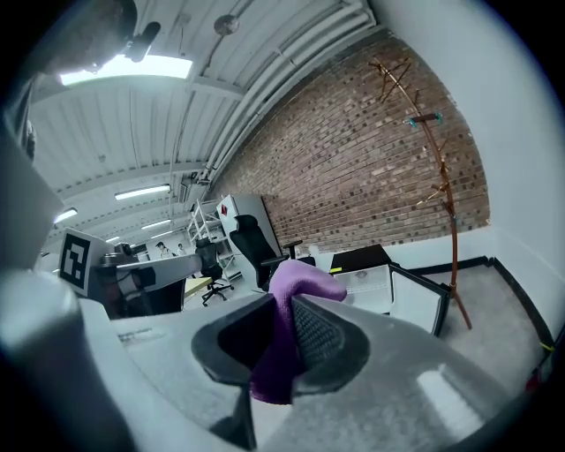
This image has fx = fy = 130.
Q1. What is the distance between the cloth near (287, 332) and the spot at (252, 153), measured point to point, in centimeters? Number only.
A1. 240

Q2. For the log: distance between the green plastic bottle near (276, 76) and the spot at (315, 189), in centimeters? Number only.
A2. Green plastic bottle not visible.

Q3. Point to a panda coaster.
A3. No panda coaster visible.

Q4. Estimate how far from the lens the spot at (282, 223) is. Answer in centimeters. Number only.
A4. 202

